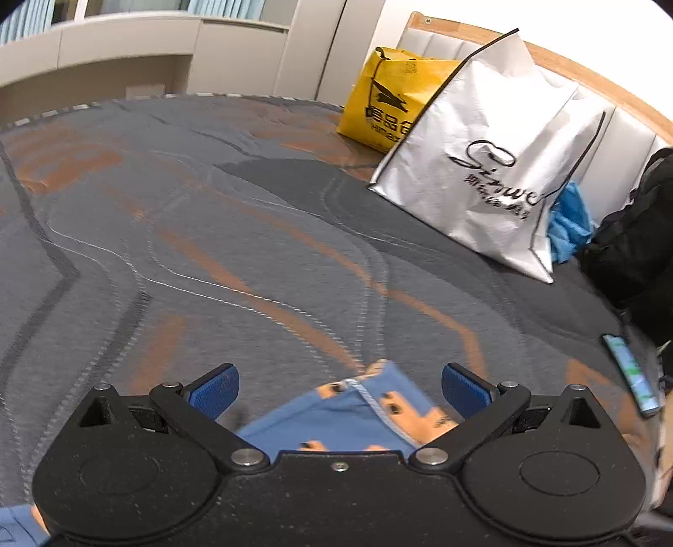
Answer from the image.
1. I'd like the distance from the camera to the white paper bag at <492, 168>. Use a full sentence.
The distance between the lens and the white paper bag at <492, 168> is 358 mm.
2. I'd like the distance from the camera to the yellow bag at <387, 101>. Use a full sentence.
The distance between the lens and the yellow bag at <387, 101> is 523 mm.
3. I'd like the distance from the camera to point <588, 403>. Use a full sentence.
The distance between the lens and point <588, 403> is 68 mm.
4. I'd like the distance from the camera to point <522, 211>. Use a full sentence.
The distance between the lens and point <522, 211> is 371 mm.
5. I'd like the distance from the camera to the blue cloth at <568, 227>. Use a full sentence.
The distance between the lens and the blue cloth at <568, 227> is 615 mm.
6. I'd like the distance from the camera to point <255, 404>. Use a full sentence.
The distance between the lens and point <255, 404> is 181 mm.
